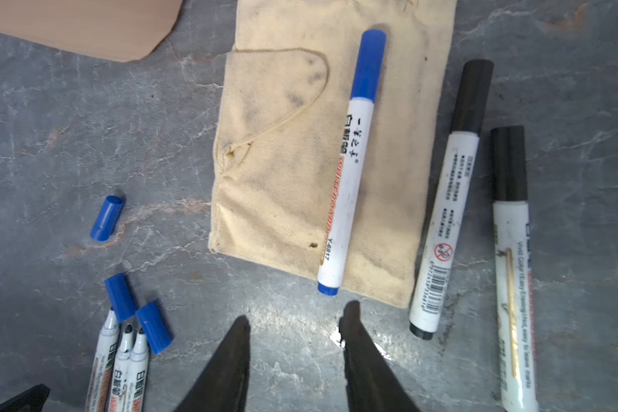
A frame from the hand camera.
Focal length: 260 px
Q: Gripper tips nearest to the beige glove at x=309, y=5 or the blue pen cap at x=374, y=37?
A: The blue pen cap.
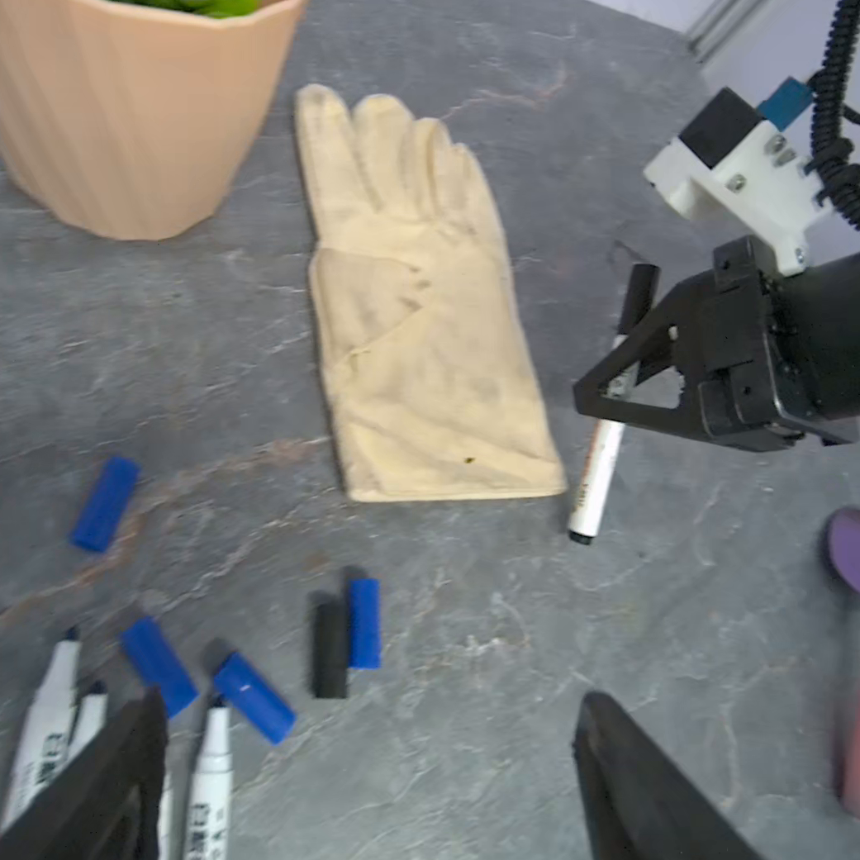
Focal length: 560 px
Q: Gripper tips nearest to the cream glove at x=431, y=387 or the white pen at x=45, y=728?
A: The white pen.
